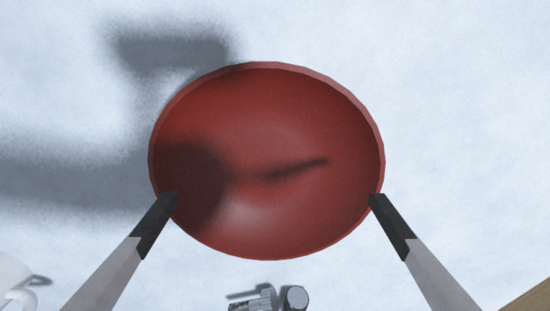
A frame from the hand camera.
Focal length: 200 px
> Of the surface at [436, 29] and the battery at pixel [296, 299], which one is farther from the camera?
The battery at pixel [296, 299]
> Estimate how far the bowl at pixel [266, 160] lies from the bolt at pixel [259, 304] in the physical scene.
17.6 cm
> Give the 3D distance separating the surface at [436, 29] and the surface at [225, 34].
12.2 cm
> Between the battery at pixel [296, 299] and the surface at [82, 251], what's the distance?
23.1 cm
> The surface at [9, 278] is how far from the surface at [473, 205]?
45.4 cm
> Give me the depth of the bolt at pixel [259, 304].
22.5 cm
